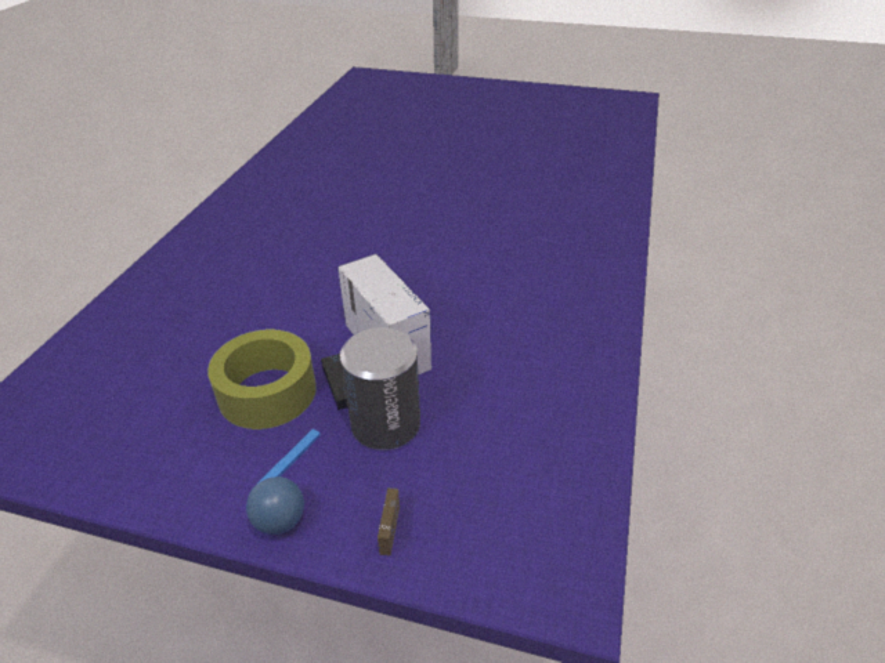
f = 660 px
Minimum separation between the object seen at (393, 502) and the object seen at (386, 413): 6.4 cm
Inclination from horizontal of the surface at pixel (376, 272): 0 degrees
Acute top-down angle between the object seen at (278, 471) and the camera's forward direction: 32 degrees
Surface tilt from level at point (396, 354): 0 degrees
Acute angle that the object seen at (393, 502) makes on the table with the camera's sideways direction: 84 degrees
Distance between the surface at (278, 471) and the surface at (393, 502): 13.2 cm
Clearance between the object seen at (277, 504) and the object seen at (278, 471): 1.9 cm
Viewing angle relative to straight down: 50 degrees
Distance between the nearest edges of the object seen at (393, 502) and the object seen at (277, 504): 7.3 cm
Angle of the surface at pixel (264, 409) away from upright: 0 degrees
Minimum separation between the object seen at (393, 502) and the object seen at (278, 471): 11.3 cm
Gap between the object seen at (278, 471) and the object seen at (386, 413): 3.3 cm
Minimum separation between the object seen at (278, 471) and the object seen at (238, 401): 3.0 cm
